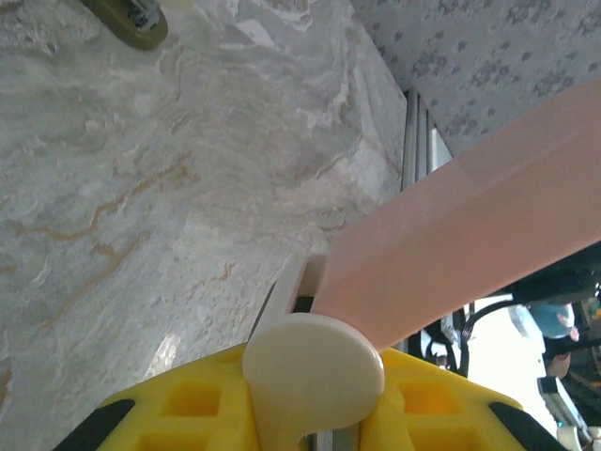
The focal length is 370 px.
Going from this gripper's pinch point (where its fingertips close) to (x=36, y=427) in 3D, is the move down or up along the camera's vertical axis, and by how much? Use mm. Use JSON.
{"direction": "down", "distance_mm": 20}

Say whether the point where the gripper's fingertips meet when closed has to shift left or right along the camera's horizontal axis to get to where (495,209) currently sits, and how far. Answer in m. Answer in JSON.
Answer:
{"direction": "right", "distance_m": 0.026}

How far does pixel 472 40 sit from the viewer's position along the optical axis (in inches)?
19.10

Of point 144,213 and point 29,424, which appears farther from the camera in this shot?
point 144,213

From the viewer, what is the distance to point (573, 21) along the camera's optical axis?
17.47 inches

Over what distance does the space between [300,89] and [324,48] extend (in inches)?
3.25

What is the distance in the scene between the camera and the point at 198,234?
161 millimetres

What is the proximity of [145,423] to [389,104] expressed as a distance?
426mm

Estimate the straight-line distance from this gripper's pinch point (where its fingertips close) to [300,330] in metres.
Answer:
0.035

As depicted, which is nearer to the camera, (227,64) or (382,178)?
(227,64)

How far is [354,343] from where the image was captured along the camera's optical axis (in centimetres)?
6.2

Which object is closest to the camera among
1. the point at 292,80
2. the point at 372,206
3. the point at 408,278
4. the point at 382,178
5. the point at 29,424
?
the point at 408,278

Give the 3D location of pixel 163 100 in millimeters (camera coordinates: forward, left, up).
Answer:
(167, 64, 57)

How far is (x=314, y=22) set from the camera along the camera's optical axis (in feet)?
1.070

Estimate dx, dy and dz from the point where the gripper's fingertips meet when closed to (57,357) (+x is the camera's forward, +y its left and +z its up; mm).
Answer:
(15, 74, -4)

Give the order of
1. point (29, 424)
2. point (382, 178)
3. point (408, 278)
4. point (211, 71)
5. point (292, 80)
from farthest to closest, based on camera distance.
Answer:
point (382, 178) → point (292, 80) → point (211, 71) → point (29, 424) → point (408, 278)

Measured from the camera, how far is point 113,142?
14.1 cm

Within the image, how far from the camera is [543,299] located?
278mm

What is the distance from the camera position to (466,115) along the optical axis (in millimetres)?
562

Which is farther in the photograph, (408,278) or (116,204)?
(116,204)

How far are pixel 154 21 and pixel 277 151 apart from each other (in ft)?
0.305

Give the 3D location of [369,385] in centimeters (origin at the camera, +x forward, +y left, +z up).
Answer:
(6.6, -1.2, -2.9)

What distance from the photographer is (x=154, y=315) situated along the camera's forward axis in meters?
0.135

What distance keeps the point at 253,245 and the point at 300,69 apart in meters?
0.161

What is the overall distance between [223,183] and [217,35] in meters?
0.094

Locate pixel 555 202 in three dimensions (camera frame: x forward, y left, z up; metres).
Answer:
(0.051, -0.035, 0.003)

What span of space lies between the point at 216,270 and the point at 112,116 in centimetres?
7.5
